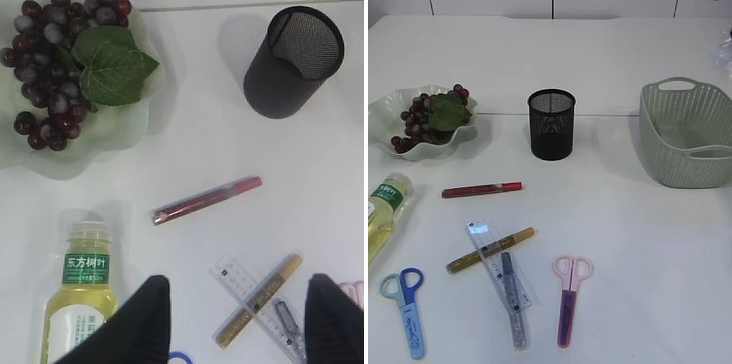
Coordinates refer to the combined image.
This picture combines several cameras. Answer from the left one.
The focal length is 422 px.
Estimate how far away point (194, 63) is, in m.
0.511
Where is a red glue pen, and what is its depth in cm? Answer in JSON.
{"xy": [205, 198], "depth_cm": 46.9}
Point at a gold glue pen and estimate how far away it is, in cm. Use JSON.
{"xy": [287, 269], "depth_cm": 47.2}
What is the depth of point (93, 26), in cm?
41.8
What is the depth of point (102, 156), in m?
0.463
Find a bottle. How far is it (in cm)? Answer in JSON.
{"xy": [80, 301], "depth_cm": 37.2}
